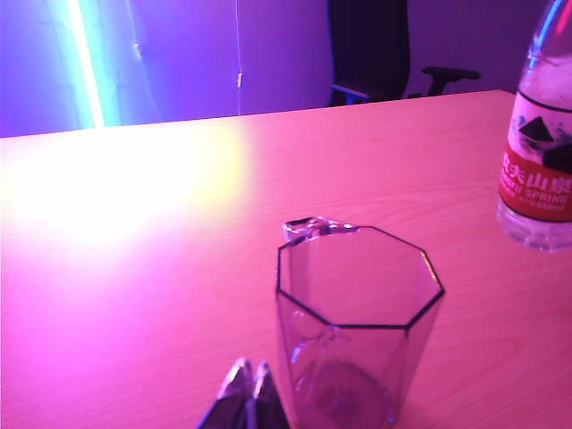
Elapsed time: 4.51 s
1. So how far away from us is the bottle at (x=541, y=171) in this picture?
The camera is 258 millimetres from the bottle at (x=541, y=171).
2. Which is the far one, the spot at (x=496, y=54) or the spot at (x=466, y=354)?
I think the spot at (x=496, y=54).
3. Distance from camera: which is greater, the spot at (x=358, y=268) or the spot at (x=226, y=52)?
I think the spot at (x=226, y=52).
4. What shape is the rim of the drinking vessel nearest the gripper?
The rim is a polygon with straight sides and angled corners, roughly octagonal.
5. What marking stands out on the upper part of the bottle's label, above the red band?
Dark triangular mountain shapes
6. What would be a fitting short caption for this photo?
Gripper near a clear cup under neon light
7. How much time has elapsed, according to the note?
The elapsed time is 4.51 s.
